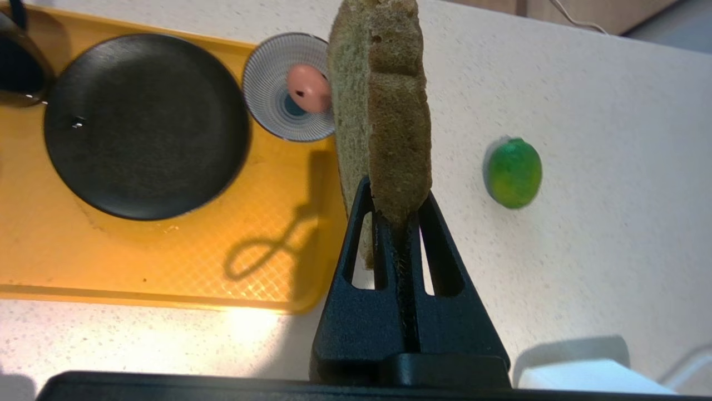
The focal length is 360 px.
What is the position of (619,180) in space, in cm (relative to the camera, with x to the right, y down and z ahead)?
(37.6, -2.9, 50.7)

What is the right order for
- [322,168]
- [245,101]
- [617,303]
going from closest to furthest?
[245,101] < [322,168] < [617,303]

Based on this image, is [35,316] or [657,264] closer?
[35,316]

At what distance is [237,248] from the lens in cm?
40.3

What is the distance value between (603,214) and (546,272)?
12.3 centimetres

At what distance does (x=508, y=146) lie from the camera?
42.5 centimetres

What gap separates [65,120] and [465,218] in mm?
463

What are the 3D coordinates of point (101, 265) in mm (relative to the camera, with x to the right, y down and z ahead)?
(-274, 68, 378)

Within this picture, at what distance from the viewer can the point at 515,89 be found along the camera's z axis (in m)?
0.487

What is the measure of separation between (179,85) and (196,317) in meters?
0.255

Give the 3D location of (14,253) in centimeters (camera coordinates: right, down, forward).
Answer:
(-35.4, 5.4, 36.5)

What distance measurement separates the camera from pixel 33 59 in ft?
1.097

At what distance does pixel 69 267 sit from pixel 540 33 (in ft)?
2.144

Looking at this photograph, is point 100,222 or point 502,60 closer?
point 100,222

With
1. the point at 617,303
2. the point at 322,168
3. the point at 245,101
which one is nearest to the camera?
the point at 245,101

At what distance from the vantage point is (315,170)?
0.424 meters

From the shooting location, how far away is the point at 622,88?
52.2cm

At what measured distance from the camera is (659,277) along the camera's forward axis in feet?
1.664

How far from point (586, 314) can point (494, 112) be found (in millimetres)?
301

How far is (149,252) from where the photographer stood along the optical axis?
0.387 m

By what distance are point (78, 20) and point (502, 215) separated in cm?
54.4

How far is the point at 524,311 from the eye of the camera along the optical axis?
1.520ft

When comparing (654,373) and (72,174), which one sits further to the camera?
(654,373)
